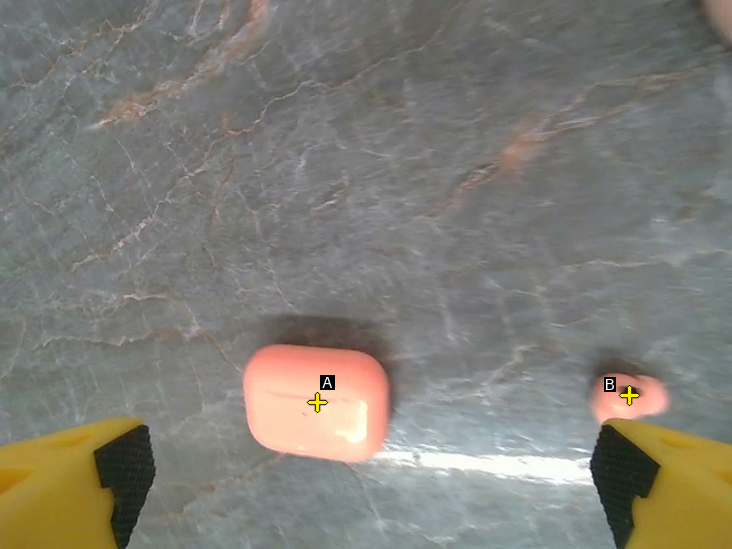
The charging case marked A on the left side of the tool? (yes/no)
Yes.

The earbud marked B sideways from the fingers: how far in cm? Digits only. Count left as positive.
-8.6

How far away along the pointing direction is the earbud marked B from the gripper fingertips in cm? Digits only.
4.6

